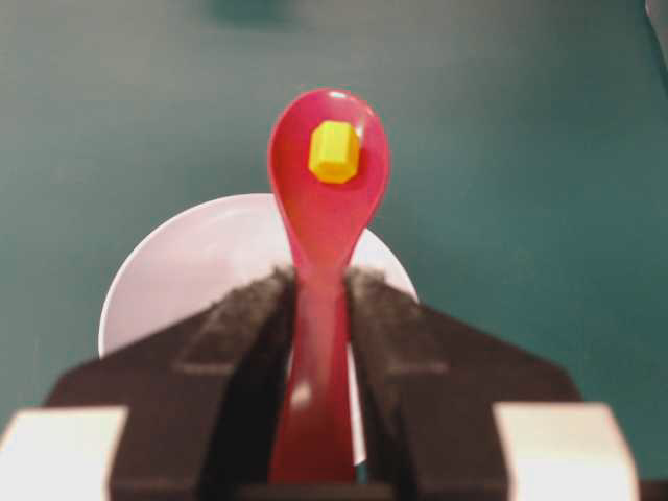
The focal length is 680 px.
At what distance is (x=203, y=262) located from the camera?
1.215 feet

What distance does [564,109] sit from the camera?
51.9cm

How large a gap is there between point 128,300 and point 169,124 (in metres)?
0.172

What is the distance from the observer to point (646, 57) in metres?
0.561

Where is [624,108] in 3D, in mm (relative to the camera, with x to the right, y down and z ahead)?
(230, -119, 528)

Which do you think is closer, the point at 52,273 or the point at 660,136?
the point at 52,273

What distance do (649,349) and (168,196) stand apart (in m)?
0.316

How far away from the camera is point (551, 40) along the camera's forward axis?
0.557m

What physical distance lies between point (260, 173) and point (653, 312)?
10.62 inches

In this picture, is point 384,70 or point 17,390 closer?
point 17,390

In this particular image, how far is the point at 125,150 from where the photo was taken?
44.9 centimetres

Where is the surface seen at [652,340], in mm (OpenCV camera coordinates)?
(201, 50, 422)

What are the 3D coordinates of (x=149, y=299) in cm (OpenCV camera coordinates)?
(-9.2, 2.0, 34.7)

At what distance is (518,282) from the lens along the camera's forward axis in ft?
1.420

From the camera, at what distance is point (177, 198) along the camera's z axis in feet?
1.423

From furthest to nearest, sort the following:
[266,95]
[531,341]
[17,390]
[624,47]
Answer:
1. [624,47]
2. [266,95]
3. [531,341]
4. [17,390]

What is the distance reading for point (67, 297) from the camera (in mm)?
390

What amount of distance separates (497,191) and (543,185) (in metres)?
0.036

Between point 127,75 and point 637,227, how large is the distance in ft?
1.222

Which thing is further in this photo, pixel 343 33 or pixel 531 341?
pixel 343 33

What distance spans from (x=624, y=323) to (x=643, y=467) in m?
0.091

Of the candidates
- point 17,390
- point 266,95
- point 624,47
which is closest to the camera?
point 17,390

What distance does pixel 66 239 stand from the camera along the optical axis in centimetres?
40.9
